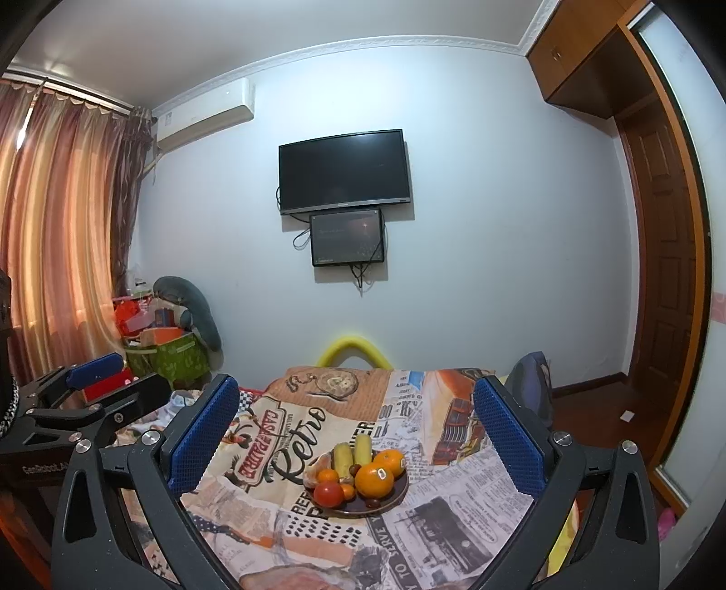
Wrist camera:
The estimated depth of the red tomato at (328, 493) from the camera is 0.37 m.
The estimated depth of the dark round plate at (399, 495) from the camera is 0.39 m.
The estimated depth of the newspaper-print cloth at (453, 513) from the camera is 0.35 m.
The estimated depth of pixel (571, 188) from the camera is 1.30 m.
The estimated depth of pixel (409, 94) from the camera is 1.37 m.
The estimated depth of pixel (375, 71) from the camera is 1.37 m.
